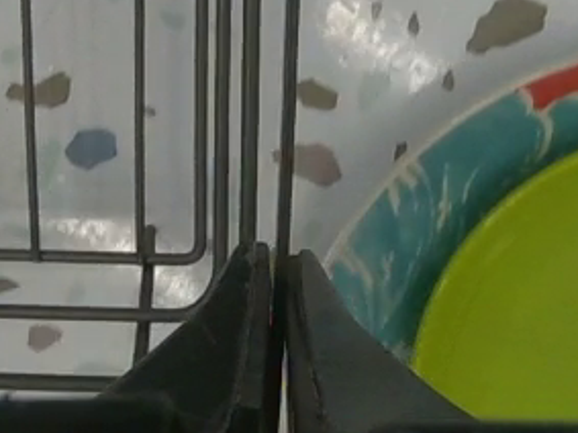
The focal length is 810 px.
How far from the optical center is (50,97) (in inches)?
9.32

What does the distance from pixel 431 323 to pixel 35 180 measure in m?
0.12

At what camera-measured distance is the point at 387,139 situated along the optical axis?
0.24 meters

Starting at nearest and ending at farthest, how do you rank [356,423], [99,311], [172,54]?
[356,423] → [172,54] → [99,311]

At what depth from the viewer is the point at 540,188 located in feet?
0.72

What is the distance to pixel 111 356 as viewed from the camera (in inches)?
10.18

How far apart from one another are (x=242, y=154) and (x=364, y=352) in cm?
15.2

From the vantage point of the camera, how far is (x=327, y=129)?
0.24m

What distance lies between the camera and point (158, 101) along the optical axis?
0.24 meters

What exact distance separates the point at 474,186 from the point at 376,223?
30mm

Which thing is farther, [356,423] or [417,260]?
[417,260]

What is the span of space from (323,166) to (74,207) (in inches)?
3.03

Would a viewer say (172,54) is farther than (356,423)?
Yes

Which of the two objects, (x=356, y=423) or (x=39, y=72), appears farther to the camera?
(x=39, y=72)

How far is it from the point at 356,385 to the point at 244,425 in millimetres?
16

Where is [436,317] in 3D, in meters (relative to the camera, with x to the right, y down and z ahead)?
(0.041, 0.028, 0.227)

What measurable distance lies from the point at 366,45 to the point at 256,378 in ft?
0.53

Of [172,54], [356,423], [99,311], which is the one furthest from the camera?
[99,311]

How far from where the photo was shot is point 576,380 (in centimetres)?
24.8

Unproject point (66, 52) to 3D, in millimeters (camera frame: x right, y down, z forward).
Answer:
(-65, -48, 233)

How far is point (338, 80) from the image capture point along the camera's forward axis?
23.7 cm

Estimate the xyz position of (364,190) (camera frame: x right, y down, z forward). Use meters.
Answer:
(0.023, -0.008, 0.246)

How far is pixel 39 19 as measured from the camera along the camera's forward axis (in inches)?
9.08
